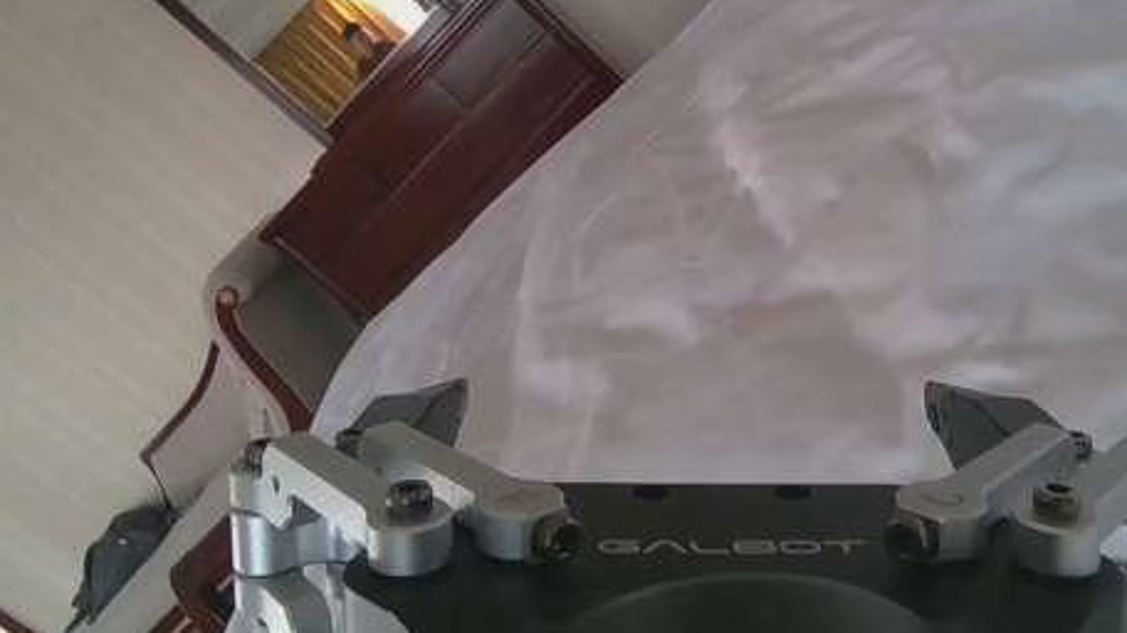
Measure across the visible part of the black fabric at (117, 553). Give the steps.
Real size ≈ 46.1 cm
Opposite edges: (73, 605), (158, 506)
Size in pixels = √((158 − 73)² + (605 − 506)²) = 130 px
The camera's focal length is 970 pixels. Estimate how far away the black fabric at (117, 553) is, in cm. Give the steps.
Depth = focal length × real size ÷ size in pixels = 970 × 46.1 ÷ 130 = 344.0 cm
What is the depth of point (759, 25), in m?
1.025
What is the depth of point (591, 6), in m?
3.431
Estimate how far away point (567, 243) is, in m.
1.020
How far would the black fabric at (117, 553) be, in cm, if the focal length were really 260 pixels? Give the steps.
Depth = focal length × real size ÷ size in pixels = 260 × 46.1 ÷ 130 = 92.2 cm
